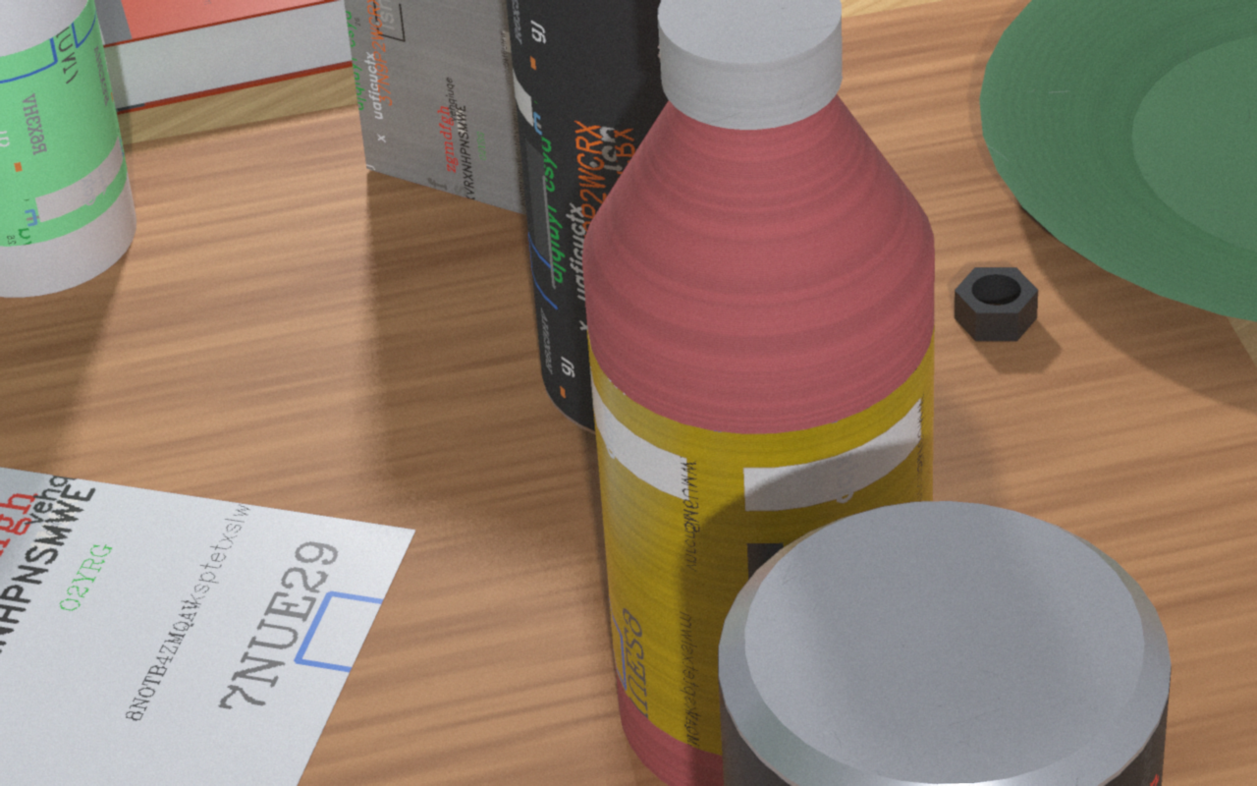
Guess how far the bottle near (x=745, y=347) is from the lens.
[1] 2.271 meters [2] 1.090 meters [3] 0.251 meters [4] 0.524 meters
Answer:
[4] 0.524 meters
Could you estimate how far the point at (x=922, y=690) is from the camera?
[1] 0.787 meters [2] 1.371 meters [3] 0.452 meters [4] 2.387 meters
Answer:
[3] 0.452 meters
Is the point at (x=1073, y=701) less than 0.21 meters out from the lens?
[1] No [2] Yes
Answer:
[1] No
Give me the range from the camera to the nut near (x=999, y=292).
[1] 0.332 meters [2] 0.706 meters [3] 0.156 meters [4] 1.502 meters
Answer:
[2] 0.706 meters
For my depth test, please say which of the point at (x=748, y=619) and the point at (x=1026, y=16) is the farther object.
[1] the point at (x=1026, y=16) [2] the point at (x=748, y=619)
Answer:
[1] the point at (x=1026, y=16)
